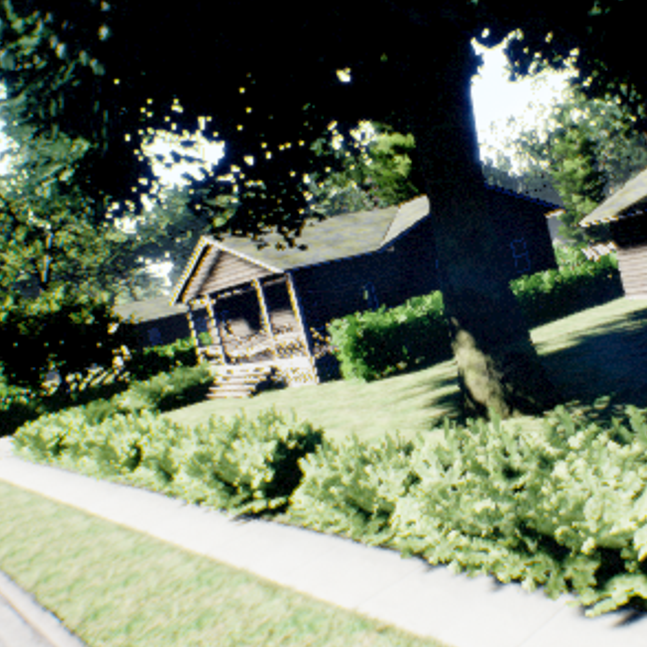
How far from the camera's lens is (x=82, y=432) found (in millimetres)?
22860

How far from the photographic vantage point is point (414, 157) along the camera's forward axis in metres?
45.1

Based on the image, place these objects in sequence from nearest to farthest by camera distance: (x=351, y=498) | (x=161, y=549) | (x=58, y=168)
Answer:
1. (x=351, y=498)
2. (x=161, y=549)
3. (x=58, y=168)

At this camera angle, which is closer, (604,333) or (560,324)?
(604,333)

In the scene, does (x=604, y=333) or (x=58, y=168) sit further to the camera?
(x=604, y=333)

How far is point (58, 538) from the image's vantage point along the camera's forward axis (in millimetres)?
15033

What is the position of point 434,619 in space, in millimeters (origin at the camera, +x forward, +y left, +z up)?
(7070, -1157, -2905)

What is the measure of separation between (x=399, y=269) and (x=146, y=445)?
14254 mm

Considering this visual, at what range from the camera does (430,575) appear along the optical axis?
8067 millimetres

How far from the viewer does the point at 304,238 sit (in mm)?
30358

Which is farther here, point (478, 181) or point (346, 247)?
point (346, 247)

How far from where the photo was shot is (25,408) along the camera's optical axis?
42.1 meters

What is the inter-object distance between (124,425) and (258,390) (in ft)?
34.8

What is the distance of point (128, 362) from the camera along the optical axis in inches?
1788

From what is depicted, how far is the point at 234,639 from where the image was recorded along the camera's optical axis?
26.7ft

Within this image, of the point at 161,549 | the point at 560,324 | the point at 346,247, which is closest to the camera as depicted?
the point at 161,549

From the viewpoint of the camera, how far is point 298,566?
9.63 m

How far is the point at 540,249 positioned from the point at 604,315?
9.74 m

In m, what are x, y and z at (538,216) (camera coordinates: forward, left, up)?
(34.35, -11.07, 5.52)

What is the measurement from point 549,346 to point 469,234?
8.95 metres

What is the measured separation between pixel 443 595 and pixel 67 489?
14.5 m

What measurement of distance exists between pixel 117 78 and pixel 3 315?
107ft

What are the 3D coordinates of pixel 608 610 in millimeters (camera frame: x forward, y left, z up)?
(6121, -2593, -2590)
